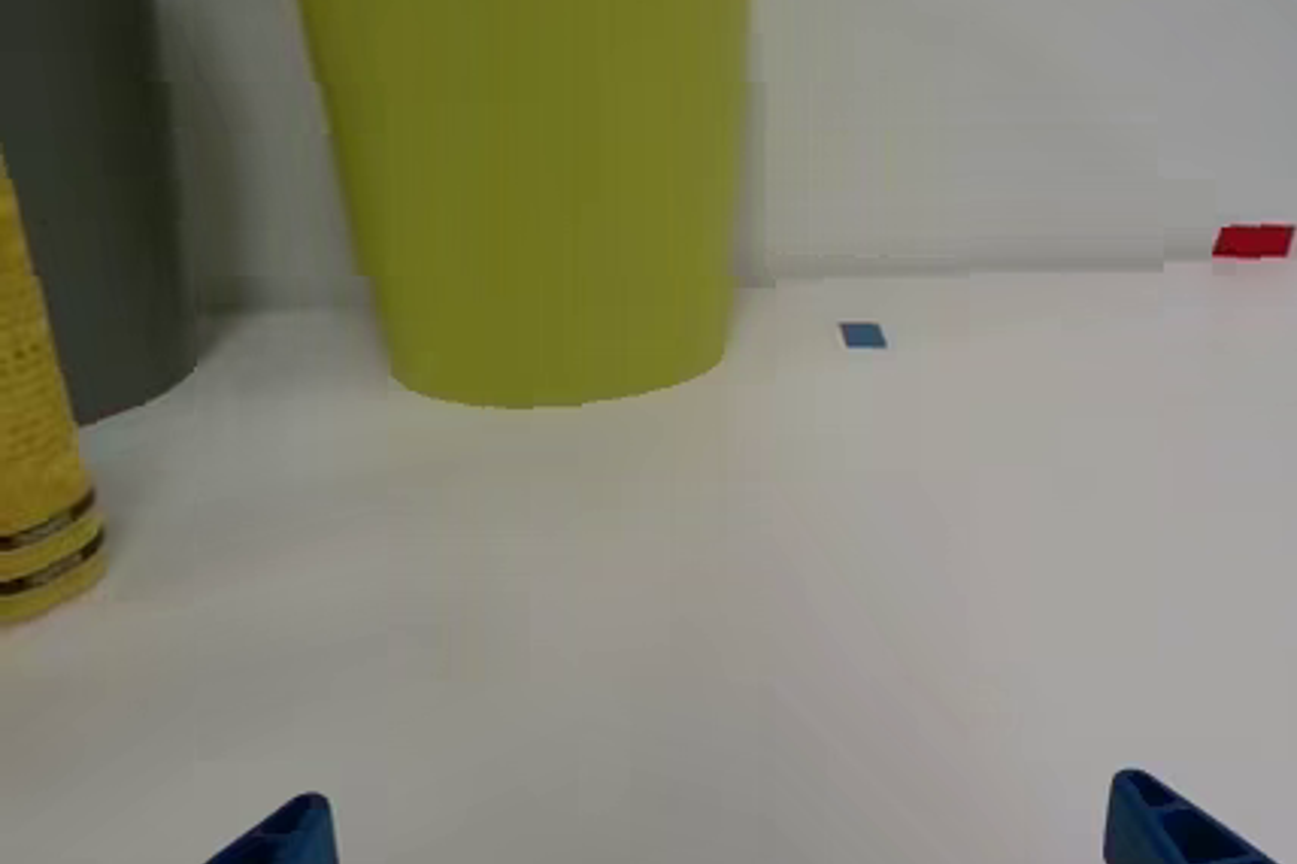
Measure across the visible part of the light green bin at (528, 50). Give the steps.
True size ≈ 16.6 cm
Edges: (322, 83), (743, 83)
Size in the image = 743 - 322 = 421 px
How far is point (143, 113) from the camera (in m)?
0.48
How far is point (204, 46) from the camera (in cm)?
58.7
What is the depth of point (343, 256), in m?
0.64
